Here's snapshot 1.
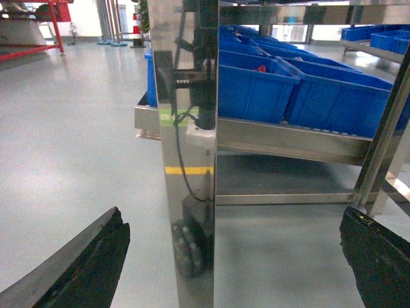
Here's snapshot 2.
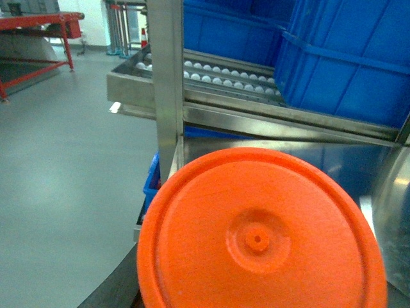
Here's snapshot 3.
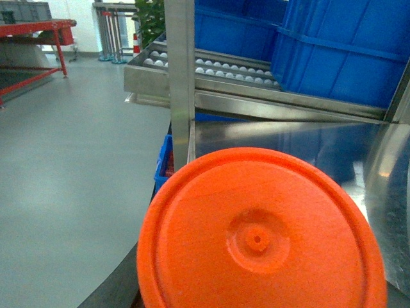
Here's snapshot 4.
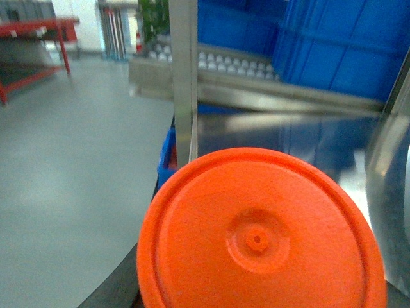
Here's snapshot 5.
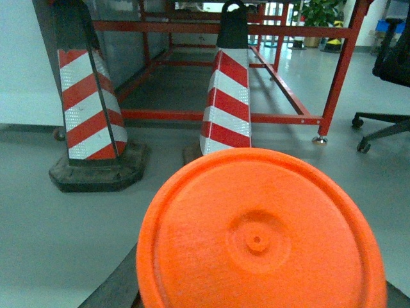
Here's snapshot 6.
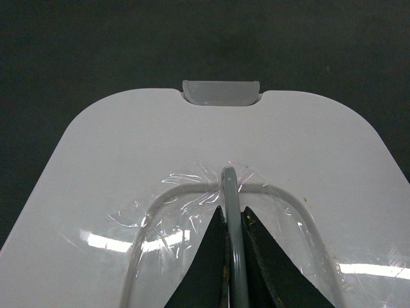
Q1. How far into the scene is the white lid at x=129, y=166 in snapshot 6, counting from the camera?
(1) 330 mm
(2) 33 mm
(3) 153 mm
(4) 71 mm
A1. 3

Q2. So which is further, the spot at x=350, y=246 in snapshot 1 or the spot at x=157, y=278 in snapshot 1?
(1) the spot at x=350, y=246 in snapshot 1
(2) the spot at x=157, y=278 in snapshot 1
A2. 2

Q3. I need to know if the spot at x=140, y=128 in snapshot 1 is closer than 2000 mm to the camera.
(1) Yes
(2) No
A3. 1

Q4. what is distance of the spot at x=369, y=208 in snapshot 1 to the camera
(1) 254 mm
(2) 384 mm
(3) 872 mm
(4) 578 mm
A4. 3

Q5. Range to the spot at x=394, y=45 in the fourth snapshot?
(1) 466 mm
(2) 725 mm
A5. 2

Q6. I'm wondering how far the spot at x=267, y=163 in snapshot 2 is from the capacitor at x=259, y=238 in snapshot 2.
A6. 21 mm

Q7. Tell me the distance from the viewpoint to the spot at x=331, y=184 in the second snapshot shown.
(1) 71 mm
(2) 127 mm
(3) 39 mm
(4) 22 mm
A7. 1

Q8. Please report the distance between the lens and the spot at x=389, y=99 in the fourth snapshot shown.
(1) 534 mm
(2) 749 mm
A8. 2

